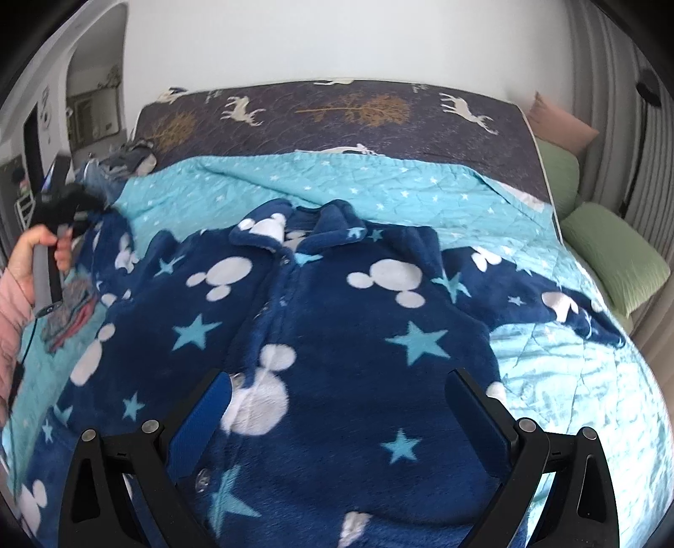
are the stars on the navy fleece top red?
no, they're turquoise

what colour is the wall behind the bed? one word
white

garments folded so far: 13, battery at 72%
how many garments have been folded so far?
13 garments

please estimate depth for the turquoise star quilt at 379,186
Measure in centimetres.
Around 66.5 cm

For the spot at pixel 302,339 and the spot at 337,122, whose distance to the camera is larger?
The spot at 337,122

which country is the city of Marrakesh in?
Morocco

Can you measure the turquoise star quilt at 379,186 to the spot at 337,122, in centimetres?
Around 38.3 cm

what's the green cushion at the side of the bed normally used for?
resting or leaning on

